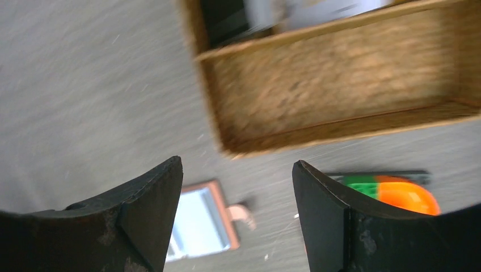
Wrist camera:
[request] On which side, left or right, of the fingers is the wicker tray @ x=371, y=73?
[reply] Pretty sure it's right.
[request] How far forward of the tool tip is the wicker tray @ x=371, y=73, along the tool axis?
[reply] About 14.0 cm.
